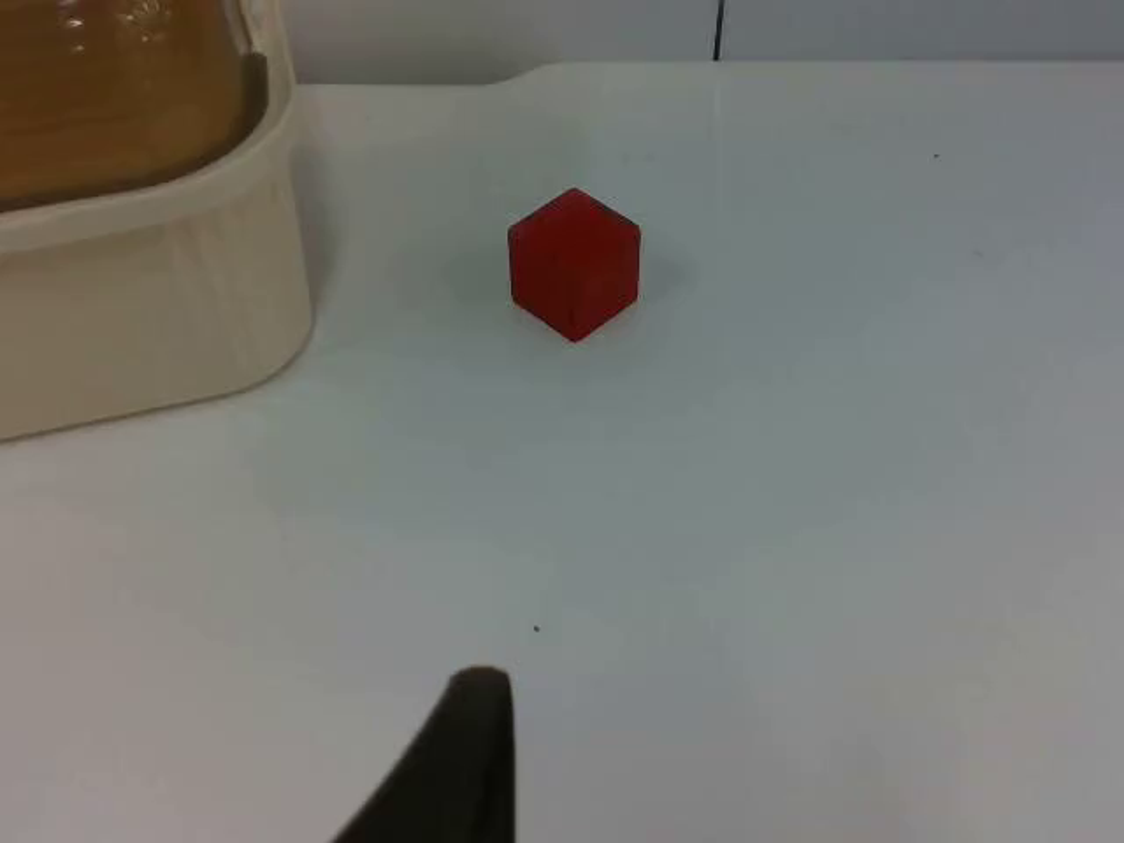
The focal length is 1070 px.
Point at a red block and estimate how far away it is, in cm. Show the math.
Pixel: (575, 264)
Endpoints: (516, 305), (633, 221)
Span in the image = √((633 - 516)² + (305 - 221)²) = 144 px
Actual span ≈ 7.6 cm
Distance = focal length · actual span / span in the image = 1070 · 7.6 / 144 = 56.5 cm
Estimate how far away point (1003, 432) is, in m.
0.50
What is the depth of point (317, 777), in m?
0.39
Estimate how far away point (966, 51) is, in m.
0.73
